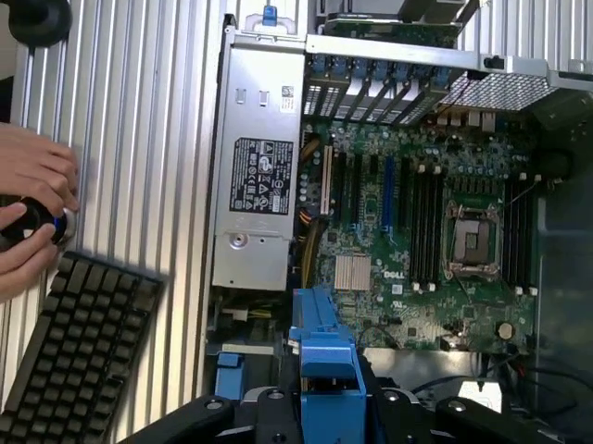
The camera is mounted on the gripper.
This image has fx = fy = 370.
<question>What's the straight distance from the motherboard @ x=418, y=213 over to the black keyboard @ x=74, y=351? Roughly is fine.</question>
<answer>About 45 cm.</answer>
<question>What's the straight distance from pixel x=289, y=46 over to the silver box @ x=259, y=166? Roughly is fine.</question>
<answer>About 11 cm.</answer>
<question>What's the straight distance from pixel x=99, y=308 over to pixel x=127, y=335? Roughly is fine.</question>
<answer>About 5 cm.</answer>
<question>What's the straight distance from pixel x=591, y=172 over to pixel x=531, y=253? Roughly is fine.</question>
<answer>About 12 cm.</answer>
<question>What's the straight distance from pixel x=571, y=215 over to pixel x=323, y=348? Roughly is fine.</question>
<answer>About 46 cm.</answer>
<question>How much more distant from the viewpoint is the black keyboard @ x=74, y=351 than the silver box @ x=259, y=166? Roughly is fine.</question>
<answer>About 11 cm.</answer>
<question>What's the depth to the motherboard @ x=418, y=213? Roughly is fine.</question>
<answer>About 47 cm.</answer>
